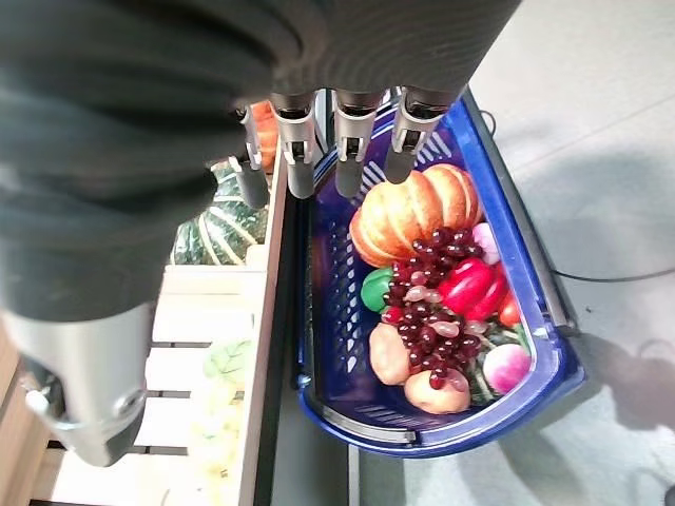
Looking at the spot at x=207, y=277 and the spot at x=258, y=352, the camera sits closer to the spot at x=258, y=352.
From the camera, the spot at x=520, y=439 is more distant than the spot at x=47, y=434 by 8.6 cm.
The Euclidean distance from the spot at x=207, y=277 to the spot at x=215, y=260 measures 3.8 cm.
